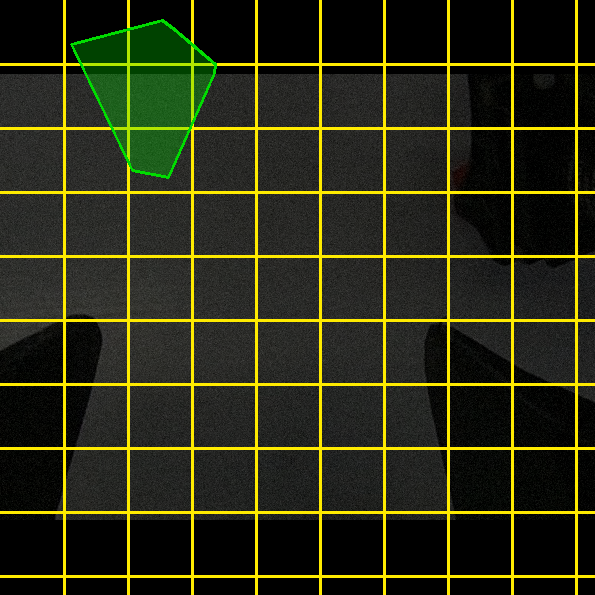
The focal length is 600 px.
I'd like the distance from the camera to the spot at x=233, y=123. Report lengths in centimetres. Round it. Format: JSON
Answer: {"value_cm": 36}
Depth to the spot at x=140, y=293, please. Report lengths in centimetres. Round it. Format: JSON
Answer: {"value_cm": 34}
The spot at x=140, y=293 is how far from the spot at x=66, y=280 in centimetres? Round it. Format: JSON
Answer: {"value_cm": 4}
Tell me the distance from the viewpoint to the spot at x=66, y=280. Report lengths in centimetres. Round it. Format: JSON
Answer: {"value_cm": 33}
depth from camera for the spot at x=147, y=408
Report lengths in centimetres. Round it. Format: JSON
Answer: {"value_cm": 33}
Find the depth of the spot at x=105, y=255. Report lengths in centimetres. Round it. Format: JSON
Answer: {"value_cm": 33}
